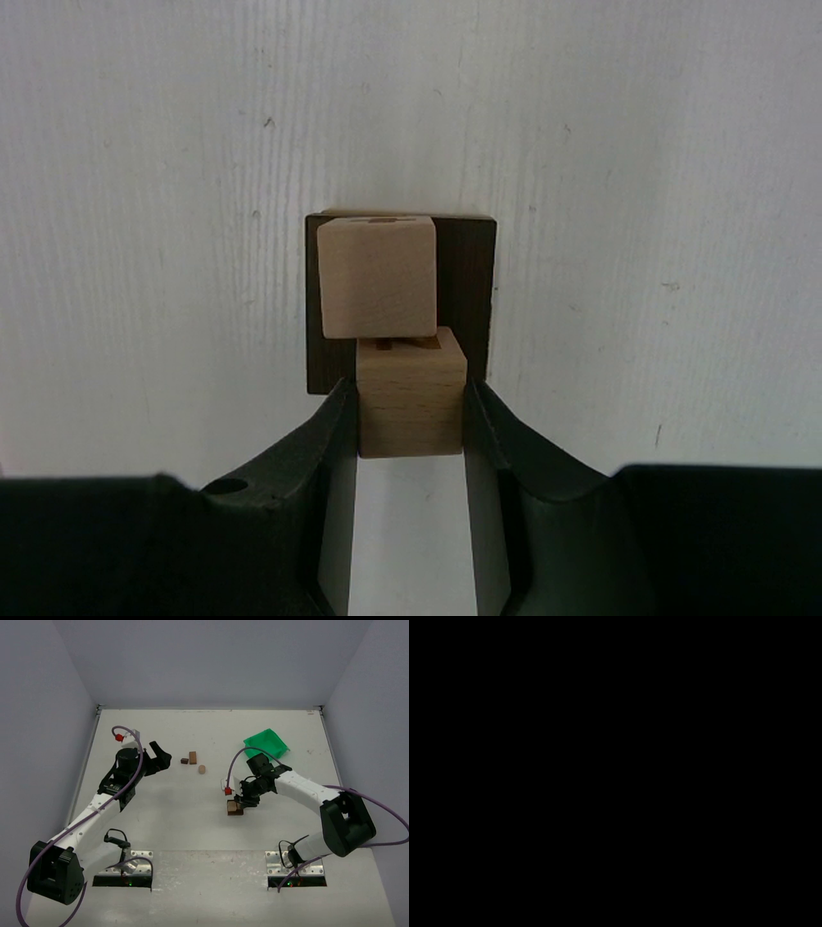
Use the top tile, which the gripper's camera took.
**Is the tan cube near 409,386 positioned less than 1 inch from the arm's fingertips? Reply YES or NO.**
YES

